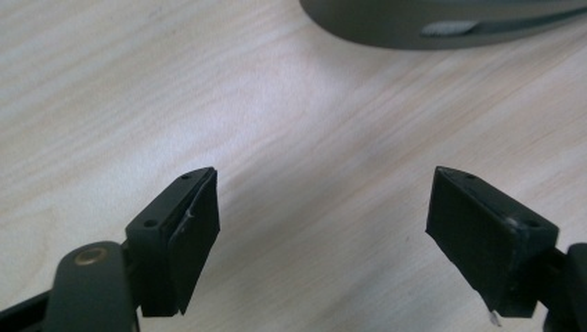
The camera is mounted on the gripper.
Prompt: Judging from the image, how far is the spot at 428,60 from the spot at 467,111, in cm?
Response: My estimate is 3.0 cm.

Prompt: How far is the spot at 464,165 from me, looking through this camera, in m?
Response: I'd say 0.138 m.

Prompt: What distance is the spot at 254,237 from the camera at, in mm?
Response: Approximately 130 mm.

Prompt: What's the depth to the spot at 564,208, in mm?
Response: Approximately 142 mm.

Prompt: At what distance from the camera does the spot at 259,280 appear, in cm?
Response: About 13.0 cm.

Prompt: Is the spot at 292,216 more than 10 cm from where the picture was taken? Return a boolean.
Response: True

